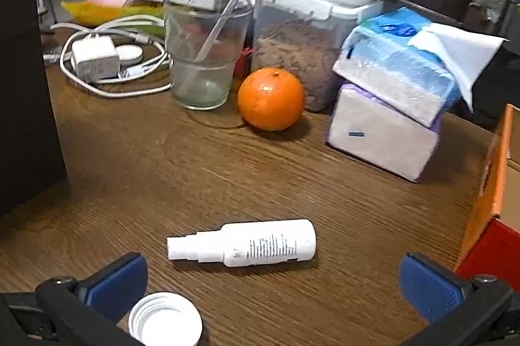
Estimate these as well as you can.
To fit around the orange, the fingers should spread 62 millimeters.
In this image, the depth of the orange is roughly 358 millimeters.
